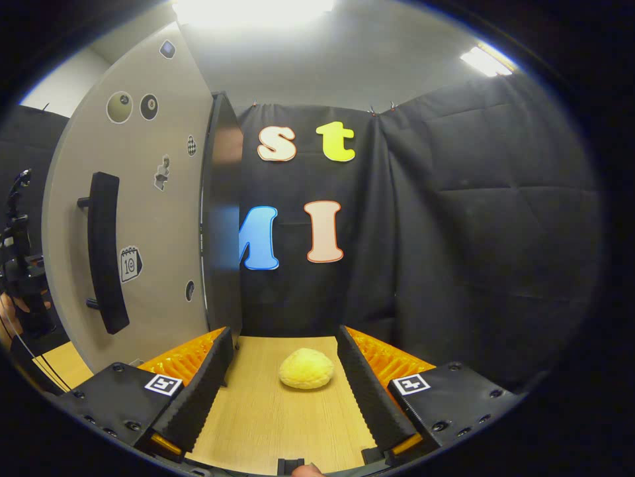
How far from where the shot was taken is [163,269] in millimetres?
234

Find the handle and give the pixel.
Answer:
[104, 252]

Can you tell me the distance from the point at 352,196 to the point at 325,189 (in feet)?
0.397

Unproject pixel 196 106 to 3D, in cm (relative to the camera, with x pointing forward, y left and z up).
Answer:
(28.4, 21.8, 29.7)

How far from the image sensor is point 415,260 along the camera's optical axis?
746 millimetres

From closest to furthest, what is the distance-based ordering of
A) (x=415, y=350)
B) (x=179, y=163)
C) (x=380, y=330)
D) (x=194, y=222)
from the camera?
(x=179, y=163), (x=194, y=222), (x=415, y=350), (x=380, y=330)

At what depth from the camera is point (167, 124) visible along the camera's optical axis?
0.206 metres

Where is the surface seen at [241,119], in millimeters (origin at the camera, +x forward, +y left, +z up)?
(824, 338, 658)

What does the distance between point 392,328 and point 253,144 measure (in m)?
1.124

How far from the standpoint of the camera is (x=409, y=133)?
2.481 feet

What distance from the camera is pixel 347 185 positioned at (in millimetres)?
891

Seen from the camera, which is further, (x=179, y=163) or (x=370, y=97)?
(x=370, y=97)

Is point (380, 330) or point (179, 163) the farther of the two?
point (380, 330)

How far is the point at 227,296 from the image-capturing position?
0.501 meters

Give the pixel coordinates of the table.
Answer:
(264,411)

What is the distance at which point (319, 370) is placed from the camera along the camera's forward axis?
46.5cm

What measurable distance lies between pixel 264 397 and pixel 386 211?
86.9 centimetres

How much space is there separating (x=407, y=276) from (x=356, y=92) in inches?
45.78

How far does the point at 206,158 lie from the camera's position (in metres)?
0.360
